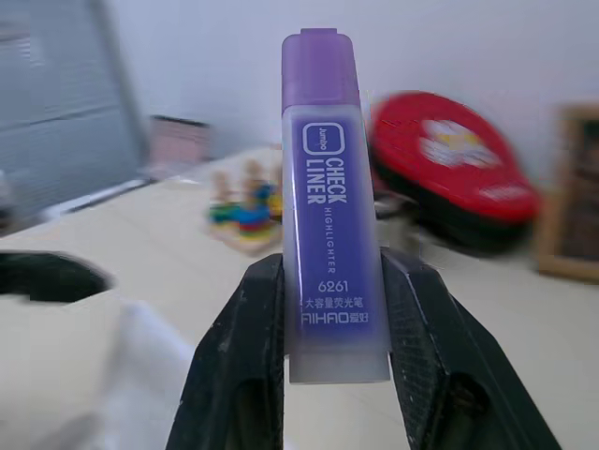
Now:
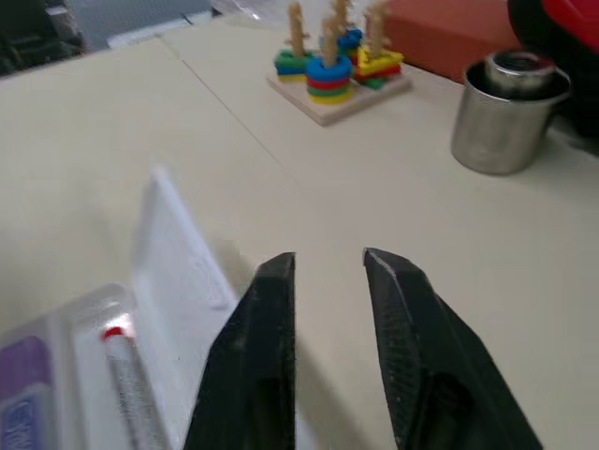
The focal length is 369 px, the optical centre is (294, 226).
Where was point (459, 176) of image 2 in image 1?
hidden
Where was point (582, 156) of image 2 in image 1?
[445, 252]
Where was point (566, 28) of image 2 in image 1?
[403, 172]
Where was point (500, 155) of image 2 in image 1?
hidden
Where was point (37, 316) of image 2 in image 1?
out of view
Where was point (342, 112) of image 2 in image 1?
[265, 245]
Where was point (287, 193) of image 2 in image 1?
hidden
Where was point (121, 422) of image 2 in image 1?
out of view
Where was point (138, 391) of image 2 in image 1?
out of view
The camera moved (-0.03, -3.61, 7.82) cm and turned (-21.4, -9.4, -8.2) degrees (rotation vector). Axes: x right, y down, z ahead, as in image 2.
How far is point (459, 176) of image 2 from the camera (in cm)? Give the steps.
Same point in image 1: hidden, so can't triangulate
Depth: about 34.4 cm
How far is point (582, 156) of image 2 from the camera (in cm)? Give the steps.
Same point in image 1: (445, 252)
Lens distortion: too large to triangulate
Depth: about 35.9 cm
